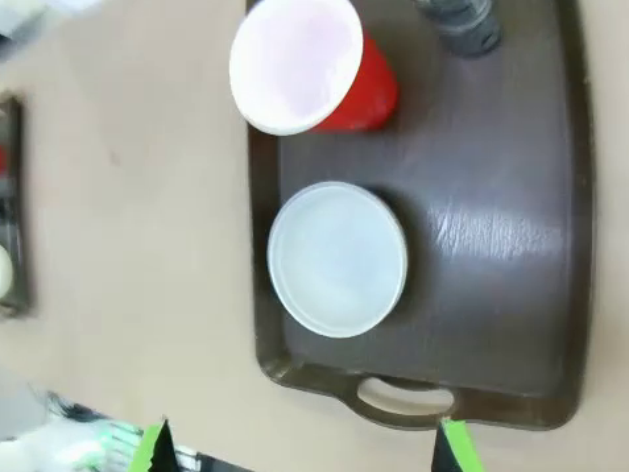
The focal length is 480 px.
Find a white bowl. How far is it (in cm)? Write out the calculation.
Location: (336, 243)
Endpoints: (337, 182), (337, 336)
Size in the image = 336 − 182 = 154 px
True size ≈ 12.7 cm
Depth = focal length × true size / size in the image = 480 × 12.7 / 154 = 39.6 cm
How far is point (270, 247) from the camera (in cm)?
41.1
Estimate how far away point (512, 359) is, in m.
0.341
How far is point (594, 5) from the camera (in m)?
0.256
